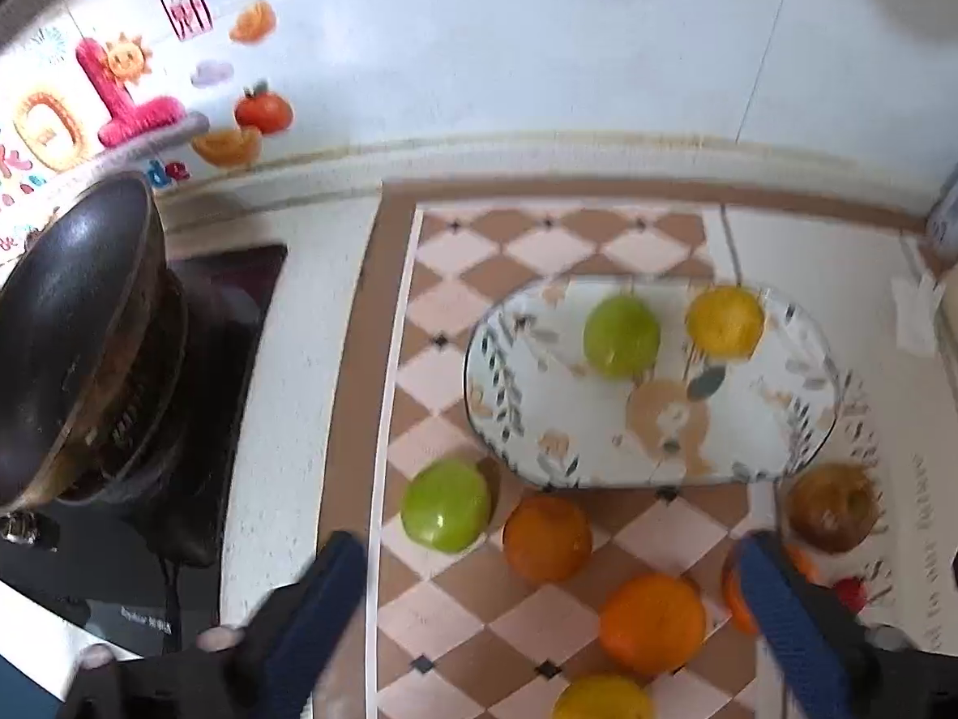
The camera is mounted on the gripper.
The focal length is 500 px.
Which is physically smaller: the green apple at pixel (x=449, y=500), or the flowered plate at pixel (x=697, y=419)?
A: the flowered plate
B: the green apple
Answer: B
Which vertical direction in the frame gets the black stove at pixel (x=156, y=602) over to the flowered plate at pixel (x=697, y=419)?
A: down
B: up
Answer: B
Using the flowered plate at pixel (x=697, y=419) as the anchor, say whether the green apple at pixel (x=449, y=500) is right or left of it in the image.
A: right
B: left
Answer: B
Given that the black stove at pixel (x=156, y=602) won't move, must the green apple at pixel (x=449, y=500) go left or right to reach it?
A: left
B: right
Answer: A
